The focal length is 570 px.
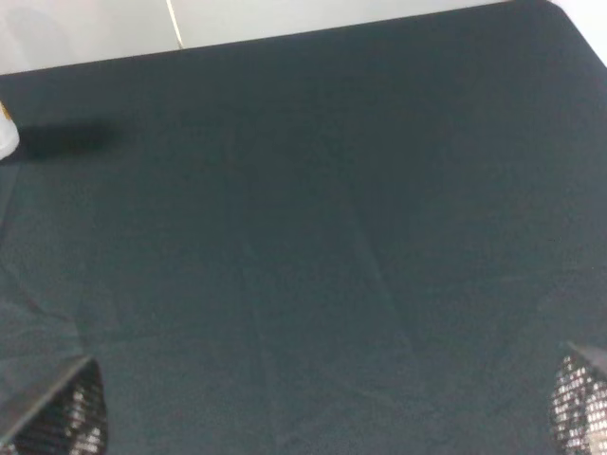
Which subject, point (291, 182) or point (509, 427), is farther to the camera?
point (291, 182)

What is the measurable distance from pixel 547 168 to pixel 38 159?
1.513ft

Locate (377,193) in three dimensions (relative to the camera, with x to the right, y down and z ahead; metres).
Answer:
(0.066, -0.032, 0.489)

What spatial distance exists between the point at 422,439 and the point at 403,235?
0.162 m

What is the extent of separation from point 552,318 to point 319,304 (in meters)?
0.164

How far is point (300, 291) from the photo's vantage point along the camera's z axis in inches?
17.01

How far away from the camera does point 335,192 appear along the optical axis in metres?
0.493

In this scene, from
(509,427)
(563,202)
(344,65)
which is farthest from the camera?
(344,65)

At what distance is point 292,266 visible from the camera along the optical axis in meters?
0.447

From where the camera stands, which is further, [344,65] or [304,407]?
[344,65]

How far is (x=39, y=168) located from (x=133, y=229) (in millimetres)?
128

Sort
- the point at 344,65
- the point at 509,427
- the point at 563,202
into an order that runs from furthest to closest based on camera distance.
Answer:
1. the point at 344,65
2. the point at 563,202
3. the point at 509,427

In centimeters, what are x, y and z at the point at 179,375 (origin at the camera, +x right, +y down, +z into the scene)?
(-8.4, 10.0, 39.6)

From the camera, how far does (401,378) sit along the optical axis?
1.259 feet

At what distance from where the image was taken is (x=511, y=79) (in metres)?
0.573

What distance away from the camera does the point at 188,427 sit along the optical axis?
1.223 feet

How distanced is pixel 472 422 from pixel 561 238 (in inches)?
6.74

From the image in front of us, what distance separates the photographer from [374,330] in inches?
16.04

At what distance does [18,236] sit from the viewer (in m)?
0.485

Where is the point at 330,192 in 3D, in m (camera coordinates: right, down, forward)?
(0.025, -0.033, 0.494)

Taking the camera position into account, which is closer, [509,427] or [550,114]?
[509,427]

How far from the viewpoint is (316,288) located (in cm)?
43.3

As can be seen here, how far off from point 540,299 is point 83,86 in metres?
0.491
